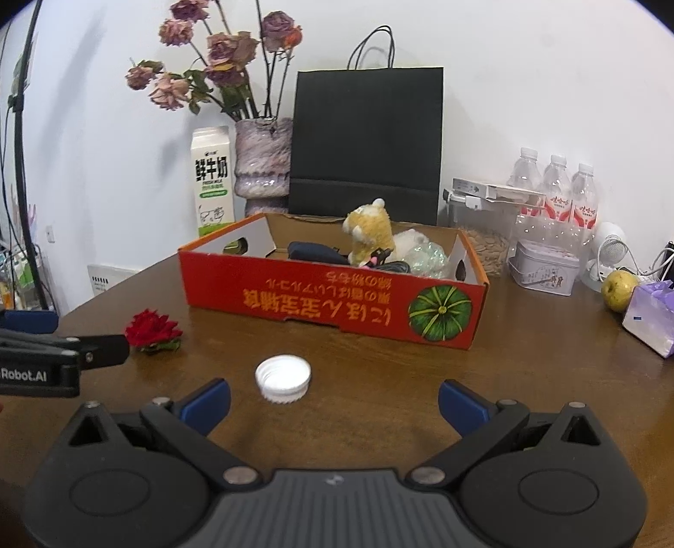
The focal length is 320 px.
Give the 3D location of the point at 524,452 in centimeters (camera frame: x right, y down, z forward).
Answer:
(4.2, 3.8, 5.4)

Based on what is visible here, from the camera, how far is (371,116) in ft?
1.510

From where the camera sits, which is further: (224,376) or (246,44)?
(246,44)

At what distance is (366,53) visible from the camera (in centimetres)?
51.5

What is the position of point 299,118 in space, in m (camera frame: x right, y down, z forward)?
(-0.063, -0.266, 0.499)

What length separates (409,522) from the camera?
1.57 inches

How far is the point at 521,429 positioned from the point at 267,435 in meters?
0.167

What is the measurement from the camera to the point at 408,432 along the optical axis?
0.195 meters

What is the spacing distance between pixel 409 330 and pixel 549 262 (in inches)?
11.88

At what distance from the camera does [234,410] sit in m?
0.210

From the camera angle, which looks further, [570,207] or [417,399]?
[570,207]

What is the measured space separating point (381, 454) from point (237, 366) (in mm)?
144

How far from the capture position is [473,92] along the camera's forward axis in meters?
0.483

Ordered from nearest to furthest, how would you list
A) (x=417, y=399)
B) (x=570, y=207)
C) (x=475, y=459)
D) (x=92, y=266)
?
(x=475, y=459) → (x=417, y=399) → (x=570, y=207) → (x=92, y=266)

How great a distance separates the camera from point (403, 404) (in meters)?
0.221

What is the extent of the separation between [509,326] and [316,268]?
232 millimetres

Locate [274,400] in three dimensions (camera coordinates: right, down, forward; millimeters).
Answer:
(-46, 92, 220)

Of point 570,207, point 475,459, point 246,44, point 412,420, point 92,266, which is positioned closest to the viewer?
point 475,459

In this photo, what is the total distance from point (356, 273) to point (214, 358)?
0.491 ft

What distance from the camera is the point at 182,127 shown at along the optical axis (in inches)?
26.95

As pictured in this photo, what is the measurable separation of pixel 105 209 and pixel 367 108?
918 millimetres

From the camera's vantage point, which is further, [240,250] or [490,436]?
[240,250]

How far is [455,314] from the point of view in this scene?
27.5cm
